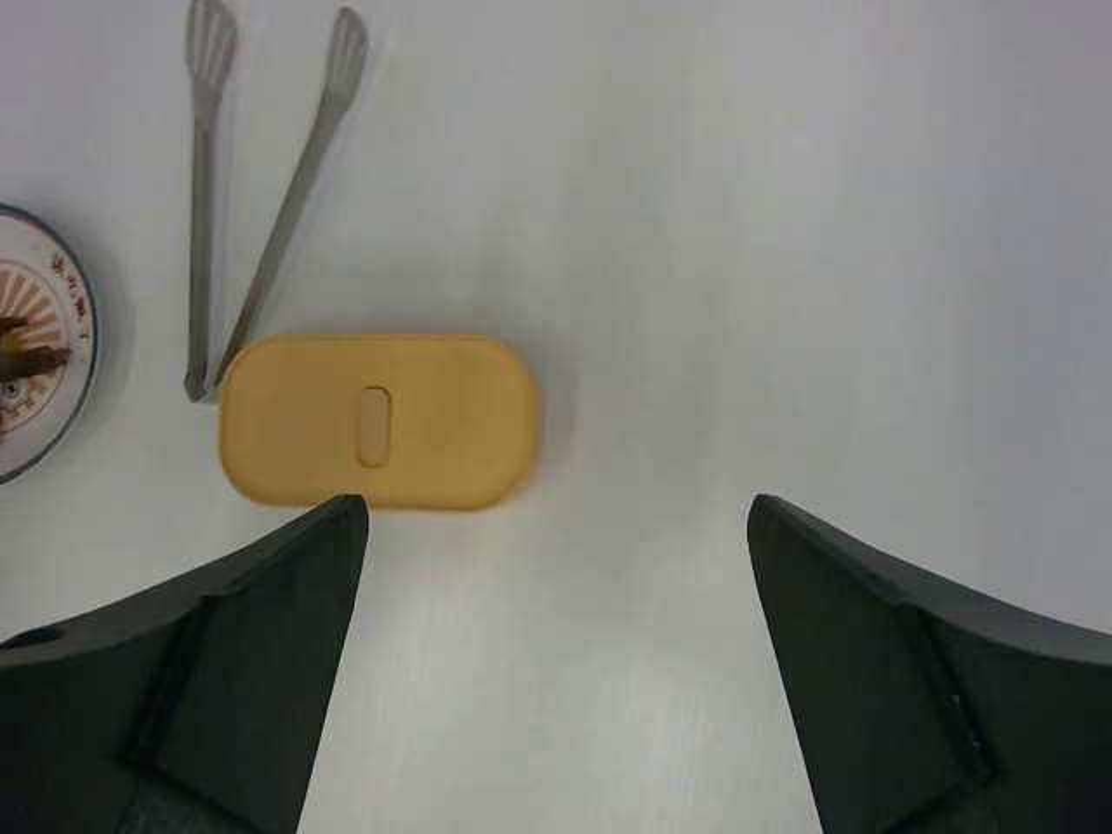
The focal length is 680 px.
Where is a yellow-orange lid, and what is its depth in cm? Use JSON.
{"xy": [403, 421], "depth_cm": 38.6}
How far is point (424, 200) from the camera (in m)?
0.447
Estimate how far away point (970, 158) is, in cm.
41.3
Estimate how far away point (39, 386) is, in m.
0.460
